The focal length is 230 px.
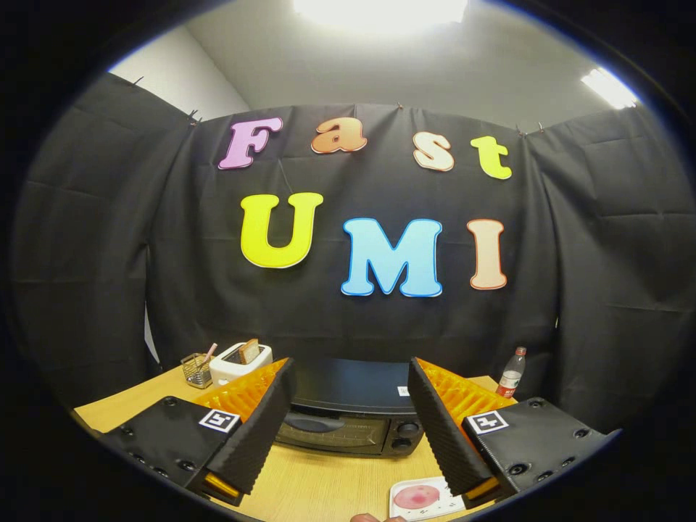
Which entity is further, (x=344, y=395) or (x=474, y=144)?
(x=474, y=144)

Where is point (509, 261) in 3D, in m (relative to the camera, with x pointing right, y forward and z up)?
(0.628, 0.755, 0.001)

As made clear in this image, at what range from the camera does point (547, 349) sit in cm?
61.7

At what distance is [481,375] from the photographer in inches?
28.00

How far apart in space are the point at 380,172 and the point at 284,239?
1.491 ft

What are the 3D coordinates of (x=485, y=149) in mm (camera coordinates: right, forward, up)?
(618, 810, 591)

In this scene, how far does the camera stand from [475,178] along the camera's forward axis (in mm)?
798

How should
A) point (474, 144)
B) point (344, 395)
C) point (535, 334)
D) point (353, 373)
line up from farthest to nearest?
point (474, 144) > point (535, 334) > point (353, 373) > point (344, 395)

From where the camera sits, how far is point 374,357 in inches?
29.36

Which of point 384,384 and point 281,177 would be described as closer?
point 384,384

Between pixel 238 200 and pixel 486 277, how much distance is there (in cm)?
100.6

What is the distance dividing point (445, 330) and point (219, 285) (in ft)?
2.81

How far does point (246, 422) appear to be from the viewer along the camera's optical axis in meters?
0.06

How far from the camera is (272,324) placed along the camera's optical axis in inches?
30.30

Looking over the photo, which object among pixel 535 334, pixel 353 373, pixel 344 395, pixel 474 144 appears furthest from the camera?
pixel 474 144

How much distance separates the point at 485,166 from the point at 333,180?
25.83 inches

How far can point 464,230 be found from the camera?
2.548ft

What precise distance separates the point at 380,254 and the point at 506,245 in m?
0.51

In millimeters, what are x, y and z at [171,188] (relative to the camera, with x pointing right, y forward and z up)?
(-852, 818, 397)

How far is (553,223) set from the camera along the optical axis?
719mm

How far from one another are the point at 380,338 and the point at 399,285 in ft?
0.73

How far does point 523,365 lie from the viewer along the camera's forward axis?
0.45 metres
